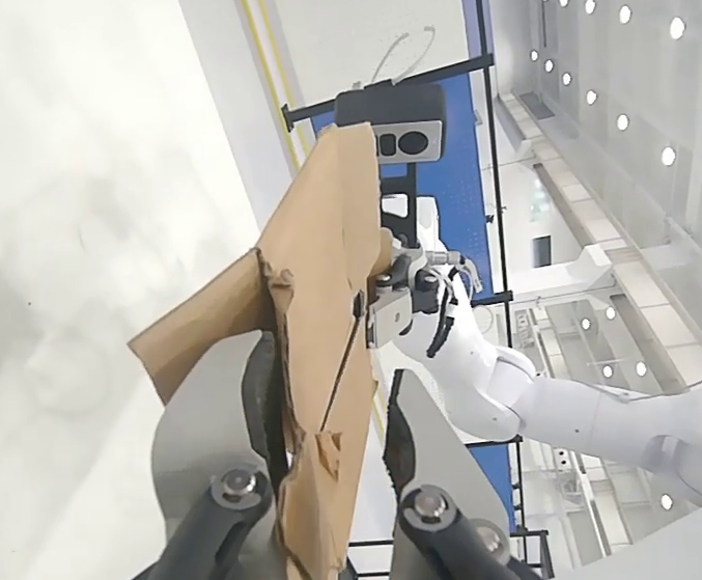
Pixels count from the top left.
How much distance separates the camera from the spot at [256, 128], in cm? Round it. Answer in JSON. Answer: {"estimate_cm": 262}
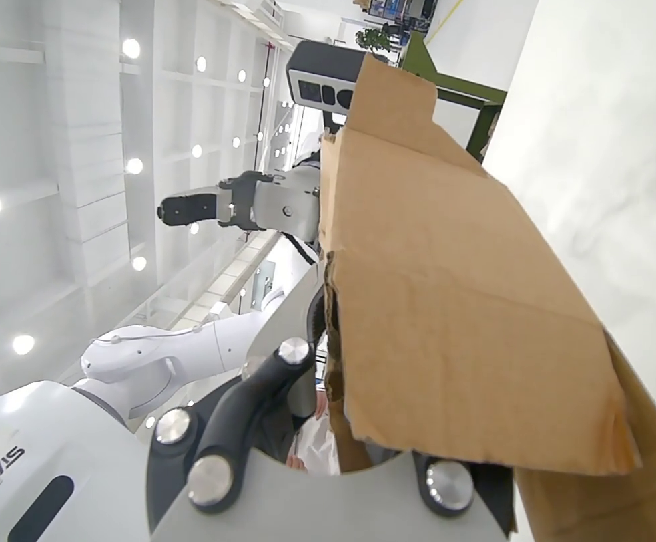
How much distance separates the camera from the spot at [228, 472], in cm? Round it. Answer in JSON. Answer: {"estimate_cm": 6}
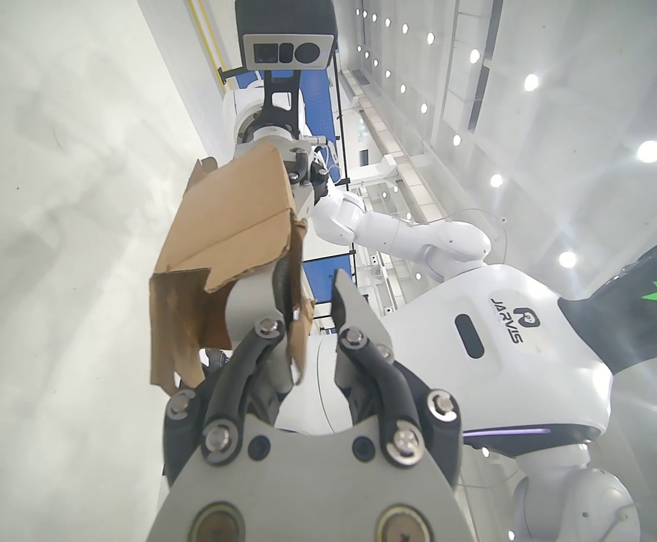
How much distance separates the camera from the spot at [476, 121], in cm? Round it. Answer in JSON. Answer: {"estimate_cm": 430}
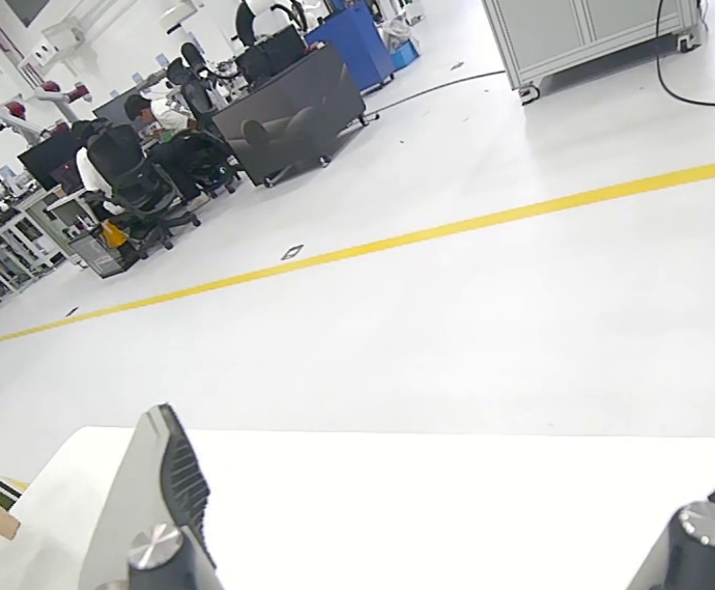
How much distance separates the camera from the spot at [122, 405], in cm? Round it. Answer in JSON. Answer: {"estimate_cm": 180}
